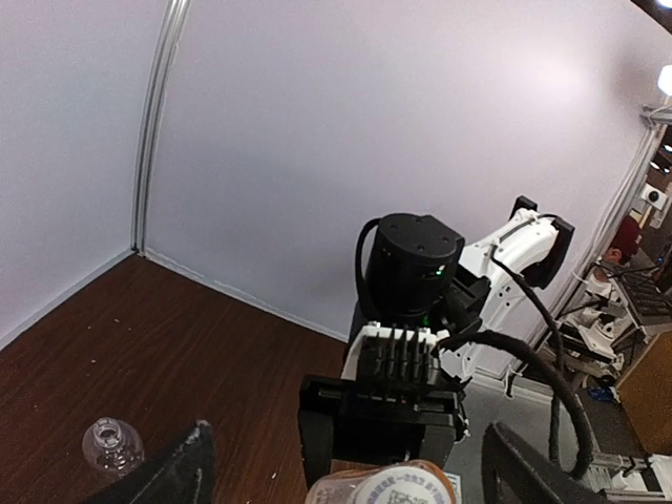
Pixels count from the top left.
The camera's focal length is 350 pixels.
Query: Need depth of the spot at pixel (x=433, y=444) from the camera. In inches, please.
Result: 7.0
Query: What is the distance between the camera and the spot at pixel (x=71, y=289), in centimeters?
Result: 59.2
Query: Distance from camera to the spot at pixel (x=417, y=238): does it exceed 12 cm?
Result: Yes
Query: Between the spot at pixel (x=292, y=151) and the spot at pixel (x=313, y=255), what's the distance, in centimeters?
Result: 22.6
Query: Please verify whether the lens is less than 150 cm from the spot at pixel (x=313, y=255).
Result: Yes
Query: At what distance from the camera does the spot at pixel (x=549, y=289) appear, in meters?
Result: 0.700
